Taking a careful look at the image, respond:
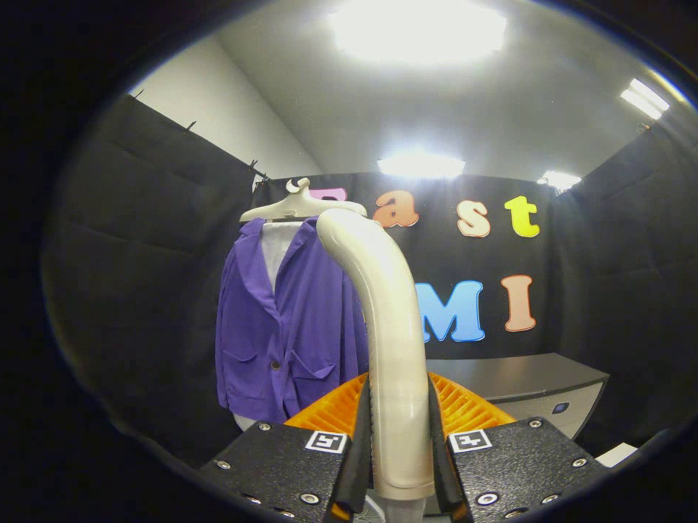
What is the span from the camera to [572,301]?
70.7 cm

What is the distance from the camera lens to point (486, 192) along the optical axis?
1049 millimetres

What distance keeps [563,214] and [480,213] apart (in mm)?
498

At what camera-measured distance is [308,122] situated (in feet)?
7.493

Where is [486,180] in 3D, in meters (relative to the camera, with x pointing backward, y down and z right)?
(-1.075, -0.527, 0.724)

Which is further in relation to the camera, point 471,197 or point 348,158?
point 348,158

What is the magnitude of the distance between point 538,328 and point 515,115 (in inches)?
93.18

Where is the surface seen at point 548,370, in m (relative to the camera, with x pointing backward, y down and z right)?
(-0.358, 0.303, 0.458)

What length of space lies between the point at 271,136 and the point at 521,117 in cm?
257.9

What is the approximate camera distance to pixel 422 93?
1.634 meters

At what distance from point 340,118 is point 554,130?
7.836ft

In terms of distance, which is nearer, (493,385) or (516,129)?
(493,385)

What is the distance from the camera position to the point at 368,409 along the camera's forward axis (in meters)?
0.089

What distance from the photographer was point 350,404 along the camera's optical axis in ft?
0.304

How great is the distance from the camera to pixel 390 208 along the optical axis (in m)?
1.123

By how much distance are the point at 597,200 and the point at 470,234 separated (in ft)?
2.362

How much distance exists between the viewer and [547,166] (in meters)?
2.091

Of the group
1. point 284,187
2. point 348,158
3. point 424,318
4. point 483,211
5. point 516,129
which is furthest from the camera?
point 348,158

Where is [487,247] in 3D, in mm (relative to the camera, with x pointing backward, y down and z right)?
(-951, -81, 623)

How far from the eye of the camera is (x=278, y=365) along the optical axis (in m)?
0.430

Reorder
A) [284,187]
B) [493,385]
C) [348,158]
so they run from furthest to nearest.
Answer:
[348,158] → [284,187] → [493,385]

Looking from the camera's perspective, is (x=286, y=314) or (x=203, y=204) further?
(x=203, y=204)

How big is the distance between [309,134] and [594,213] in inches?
115.12
